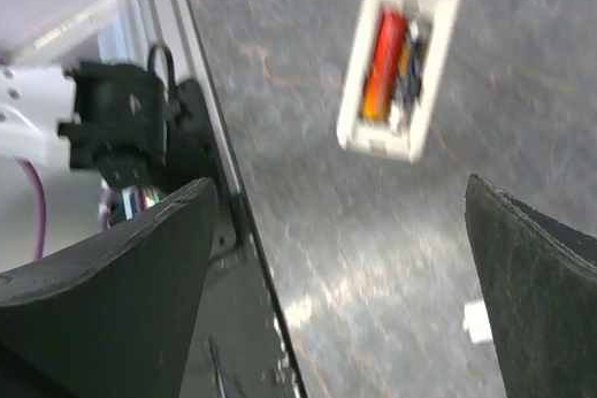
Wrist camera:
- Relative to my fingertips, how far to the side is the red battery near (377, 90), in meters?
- 0.015 meters to the right
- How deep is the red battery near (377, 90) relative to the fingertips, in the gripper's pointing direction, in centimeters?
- Around 5.2 centimeters
